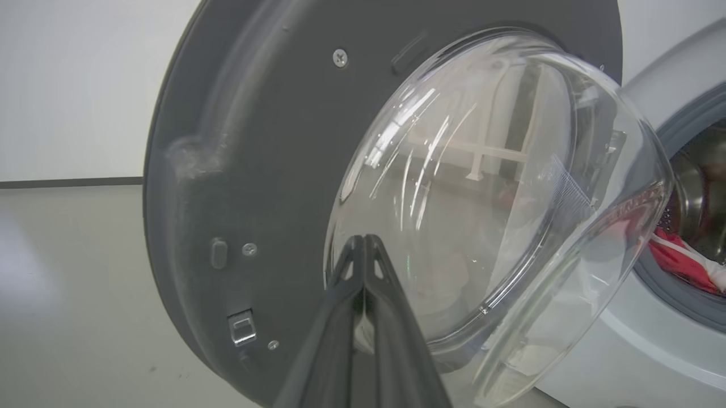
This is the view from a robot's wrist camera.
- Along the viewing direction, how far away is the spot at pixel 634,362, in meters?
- 0.412 m
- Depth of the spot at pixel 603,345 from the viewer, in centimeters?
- 43.4 cm
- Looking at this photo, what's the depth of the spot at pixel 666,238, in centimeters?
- 40.6 cm
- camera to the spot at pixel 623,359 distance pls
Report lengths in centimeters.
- 42.1 cm
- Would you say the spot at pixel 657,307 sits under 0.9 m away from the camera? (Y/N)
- Y
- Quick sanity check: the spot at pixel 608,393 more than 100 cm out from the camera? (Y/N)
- N
